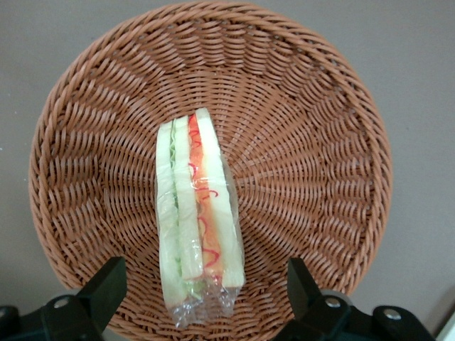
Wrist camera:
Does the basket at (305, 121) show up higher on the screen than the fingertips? yes
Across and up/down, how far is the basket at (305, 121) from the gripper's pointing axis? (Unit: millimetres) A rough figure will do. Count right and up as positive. (84, 85)
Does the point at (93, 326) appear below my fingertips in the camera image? yes
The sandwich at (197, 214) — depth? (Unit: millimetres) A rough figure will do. 177
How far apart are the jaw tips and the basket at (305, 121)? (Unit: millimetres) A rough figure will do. 163
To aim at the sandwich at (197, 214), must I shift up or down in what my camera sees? up
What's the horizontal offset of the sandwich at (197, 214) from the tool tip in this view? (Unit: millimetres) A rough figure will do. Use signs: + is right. -8
